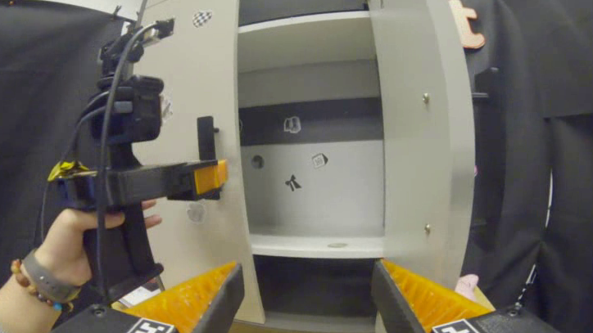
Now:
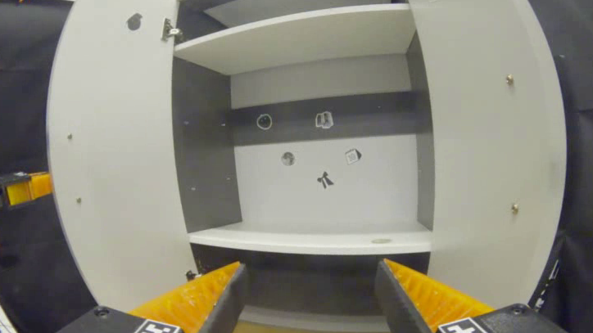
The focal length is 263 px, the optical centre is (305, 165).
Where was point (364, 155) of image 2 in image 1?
[330, 160]
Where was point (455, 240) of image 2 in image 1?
[399, 247]
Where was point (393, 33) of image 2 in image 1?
[357, 39]
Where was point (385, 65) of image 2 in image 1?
[353, 70]
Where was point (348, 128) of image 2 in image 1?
[315, 132]
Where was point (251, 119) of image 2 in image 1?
hidden
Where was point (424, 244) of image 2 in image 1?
[377, 249]
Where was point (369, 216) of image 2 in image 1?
[336, 219]
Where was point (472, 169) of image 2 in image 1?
[407, 180]
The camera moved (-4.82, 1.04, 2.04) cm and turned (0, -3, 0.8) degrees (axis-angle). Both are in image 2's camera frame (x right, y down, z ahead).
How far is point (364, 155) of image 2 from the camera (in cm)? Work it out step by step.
Match in image 1: (330, 160)
Lens distortion: small
Without the rotation = (330, 160) rotated by (0, 3, -0.8) degrees = (344, 160)
Shift in x = 344 − 364 = -20 px
Pixels from centre = 344 − 305 = 39 px
Depth = (focal length × move right − pixels from centre × move ahead) / shift = (263 × (-4.82) − 39 × 2.04) / (-20) = (-1267.66 − 79.56) / (-20) = -1347.22 / (-20) = 67.4 cm
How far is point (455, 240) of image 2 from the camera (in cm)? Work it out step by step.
Match in image 1: (399, 247)
Lens distortion: too large to triangulate
Depth by eye ≈ 26.2 cm
